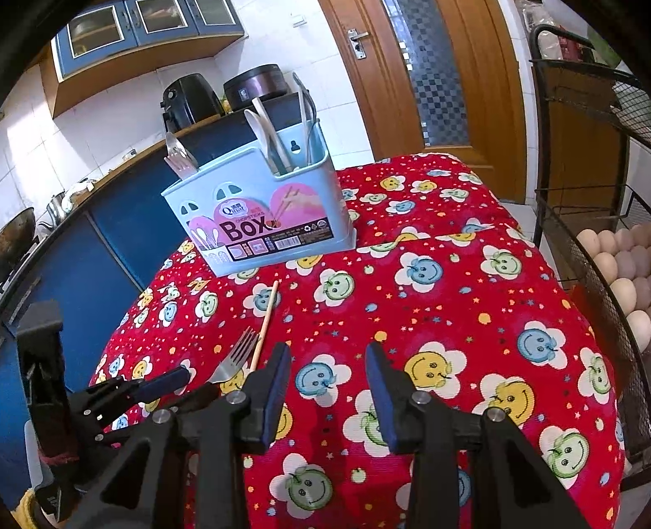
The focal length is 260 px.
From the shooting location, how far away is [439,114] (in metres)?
1.029

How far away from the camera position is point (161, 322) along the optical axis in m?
0.271

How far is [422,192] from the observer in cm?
32.1

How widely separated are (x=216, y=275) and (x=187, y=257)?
15.7cm

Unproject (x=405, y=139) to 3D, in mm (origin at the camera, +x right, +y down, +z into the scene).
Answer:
(410, -656, 1182)

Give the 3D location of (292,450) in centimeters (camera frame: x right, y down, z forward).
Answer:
(-2.0, 10.9, 12.2)

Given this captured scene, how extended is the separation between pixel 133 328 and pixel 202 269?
14.1cm

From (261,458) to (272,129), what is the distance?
0.927 feet

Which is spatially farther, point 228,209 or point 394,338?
point 228,209

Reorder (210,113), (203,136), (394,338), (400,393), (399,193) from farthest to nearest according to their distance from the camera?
(210,113), (203,136), (399,193), (394,338), (400,393)

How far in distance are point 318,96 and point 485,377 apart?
4.793 feet

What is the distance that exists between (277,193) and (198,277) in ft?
0.677

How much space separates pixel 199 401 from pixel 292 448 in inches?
2.87

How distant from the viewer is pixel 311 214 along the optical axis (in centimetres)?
24.0

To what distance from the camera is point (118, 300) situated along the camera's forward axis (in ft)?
1.732

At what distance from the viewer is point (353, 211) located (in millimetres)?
338

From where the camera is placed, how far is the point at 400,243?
0.221 metres

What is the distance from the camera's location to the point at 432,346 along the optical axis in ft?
0.473

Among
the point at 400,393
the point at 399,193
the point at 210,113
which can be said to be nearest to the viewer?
the point at 400,393

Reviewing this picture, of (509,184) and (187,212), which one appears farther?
(509,184)

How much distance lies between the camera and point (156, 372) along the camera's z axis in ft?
0.681

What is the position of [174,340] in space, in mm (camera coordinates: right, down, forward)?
(-166, 81, 238)

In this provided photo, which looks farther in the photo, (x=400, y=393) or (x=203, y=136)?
(x=203, y=136)
